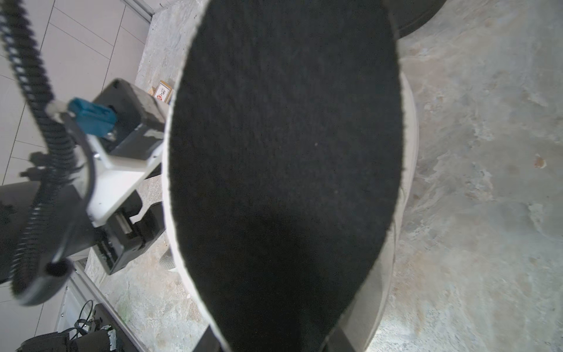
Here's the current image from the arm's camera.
The nearer to the camera, of the point at (394,292) and the point at (88,275), is the point at (394,292).
Between the point at (425,92) and the point at (469,275), the one that lies farther from the camera is the point at (425,92).
In the real scene, the point at (52,44) and the point at (469,275) are separated by 89 centimeters, point to point.
Of the point at (500,258) and the point at (52,44), the shallower in depth is the point at (500,258).
The estimated depth of the point at (157,26) from the camera is 58 centimeters.
distance from the point at (157,26) to the point at (425,92) is roughly 71 centimeters
